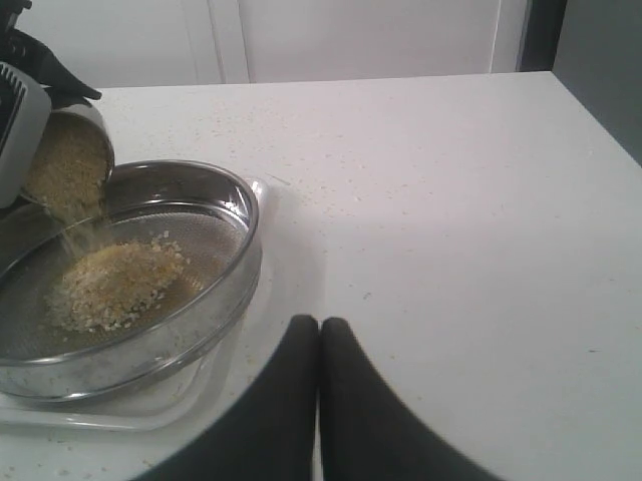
Input: Looking at the gripper, is the small steel cup near column 70, row 150 off to its left or its right?
Output: My answer: left.
Input: what's the forward distance to the small steel cup near column 70, row 150 from the fingertips along the approach axis
Answer in mm.
Output: 223 mm.
